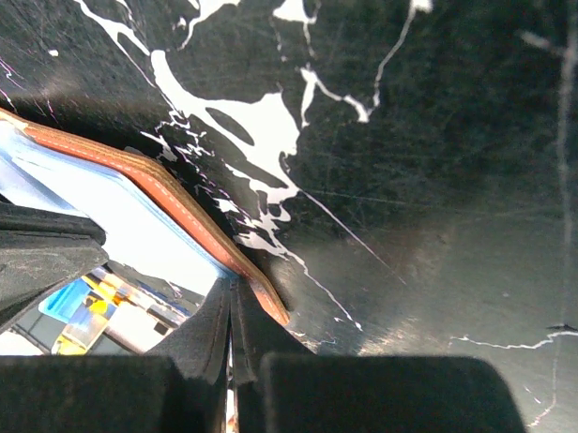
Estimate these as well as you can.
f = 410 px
How far away from the fingertips is the leather at (145, 172)? Reply in plain English.
The distance separating the leather at (145, 172) from the fingertips is 6.4 centimeters.

